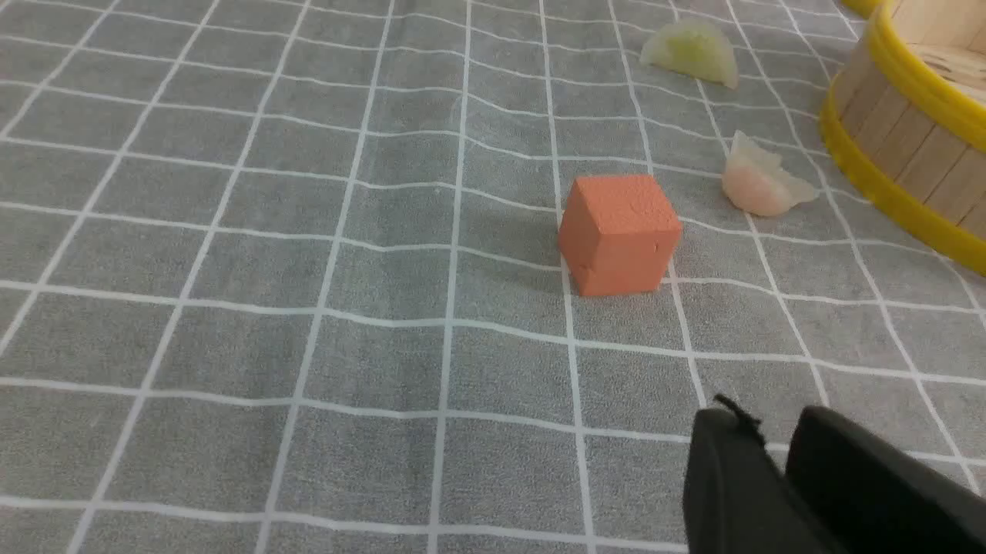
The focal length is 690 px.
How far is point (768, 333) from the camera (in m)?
0.295
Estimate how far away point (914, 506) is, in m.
0.088
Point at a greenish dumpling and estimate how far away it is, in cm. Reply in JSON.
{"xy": [689, 53], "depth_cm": 43.7}
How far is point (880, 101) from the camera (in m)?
0.370
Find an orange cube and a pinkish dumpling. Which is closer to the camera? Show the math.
Orange cube: pixel (619, 235), depth ~ 26.1 cm
Pinkish dumpling: pixel (759, 185), depth ~ 34.7 cm
Comparison: 26.1 < 34.7
Closer: orange cube
